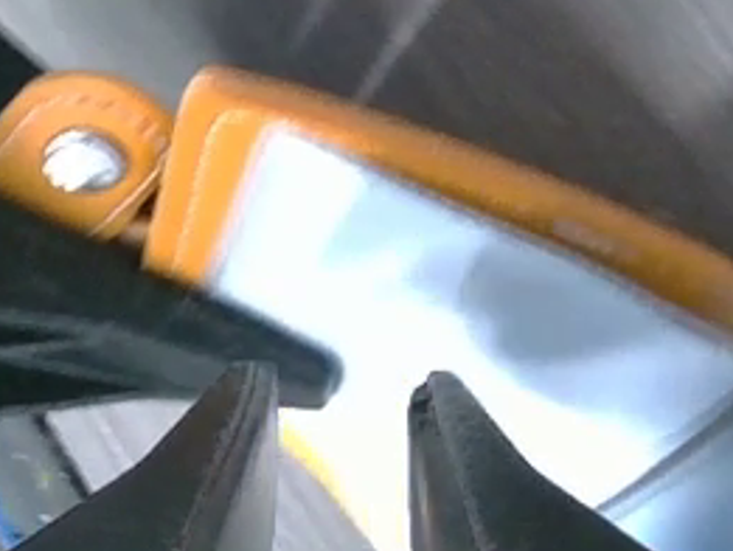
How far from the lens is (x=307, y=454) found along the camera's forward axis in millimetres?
202

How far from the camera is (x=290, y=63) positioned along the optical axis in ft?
0.585

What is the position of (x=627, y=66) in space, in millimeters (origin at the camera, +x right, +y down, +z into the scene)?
(29, -23, 135)

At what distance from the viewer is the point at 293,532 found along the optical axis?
237mm

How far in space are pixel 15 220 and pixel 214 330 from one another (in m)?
0.030

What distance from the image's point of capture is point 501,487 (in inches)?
4.05

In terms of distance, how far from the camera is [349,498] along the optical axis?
20.2cm

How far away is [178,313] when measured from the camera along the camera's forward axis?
0.157 m

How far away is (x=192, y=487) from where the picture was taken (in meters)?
0.103

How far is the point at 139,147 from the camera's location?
144mm

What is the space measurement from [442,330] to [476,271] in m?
0.014

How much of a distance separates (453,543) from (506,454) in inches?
0.84

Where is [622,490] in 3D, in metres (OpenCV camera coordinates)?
(0.030, 0.025, 0.142)

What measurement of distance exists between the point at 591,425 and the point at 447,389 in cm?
2.1

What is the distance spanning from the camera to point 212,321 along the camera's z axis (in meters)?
0.160

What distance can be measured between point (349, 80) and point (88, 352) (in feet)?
0.172

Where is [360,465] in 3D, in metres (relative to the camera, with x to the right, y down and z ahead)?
(-0.001, 0.029, 0.189)
